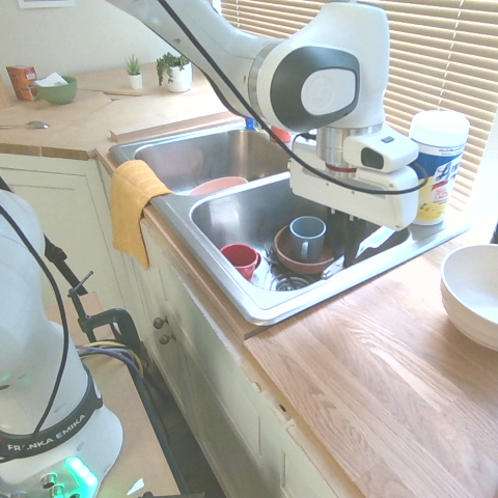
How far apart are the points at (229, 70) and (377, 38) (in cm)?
16.9
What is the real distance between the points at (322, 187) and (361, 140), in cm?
11.6
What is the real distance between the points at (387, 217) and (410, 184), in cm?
5.0
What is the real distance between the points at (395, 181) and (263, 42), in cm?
22.2
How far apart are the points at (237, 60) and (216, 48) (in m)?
0.027
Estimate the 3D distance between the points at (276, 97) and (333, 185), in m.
0.191
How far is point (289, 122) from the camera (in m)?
0.439
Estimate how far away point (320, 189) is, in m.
0.607
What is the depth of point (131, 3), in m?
0.333
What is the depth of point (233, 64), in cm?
47.9
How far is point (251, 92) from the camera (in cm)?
45.7
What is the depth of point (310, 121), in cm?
43.8
